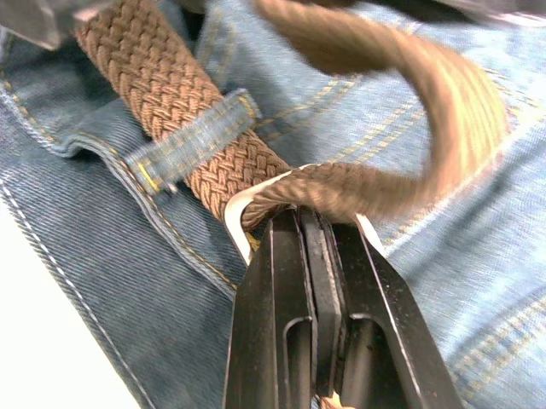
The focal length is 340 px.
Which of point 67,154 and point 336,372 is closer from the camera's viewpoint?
point 336,372

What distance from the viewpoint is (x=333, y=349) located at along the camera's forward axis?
6.2 cm

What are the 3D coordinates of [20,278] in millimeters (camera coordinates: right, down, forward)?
(-85, 26, 112)

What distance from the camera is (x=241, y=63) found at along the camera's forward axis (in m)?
0.130

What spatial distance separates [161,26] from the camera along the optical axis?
4.41 inches

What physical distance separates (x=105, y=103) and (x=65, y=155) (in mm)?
22

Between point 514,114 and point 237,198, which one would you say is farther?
point 514,114

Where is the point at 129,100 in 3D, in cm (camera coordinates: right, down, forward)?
(-4.4, -3.1, 10.3)

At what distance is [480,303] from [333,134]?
86 mm

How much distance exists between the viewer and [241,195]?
0.098 meters

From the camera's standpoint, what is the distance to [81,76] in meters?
0.119

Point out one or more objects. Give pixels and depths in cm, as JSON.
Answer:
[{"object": "buckle", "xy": [233, 214], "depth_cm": 9.7}, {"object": "braided belt", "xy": [163, 95], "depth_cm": 10.5}]

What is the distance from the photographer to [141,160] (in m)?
0.099

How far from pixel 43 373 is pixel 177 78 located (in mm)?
104

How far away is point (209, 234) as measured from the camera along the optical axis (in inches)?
4.51

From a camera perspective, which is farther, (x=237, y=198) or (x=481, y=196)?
(x=481, y=196)

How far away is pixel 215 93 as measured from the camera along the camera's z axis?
11.1 centimetres

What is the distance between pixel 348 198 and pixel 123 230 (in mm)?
79
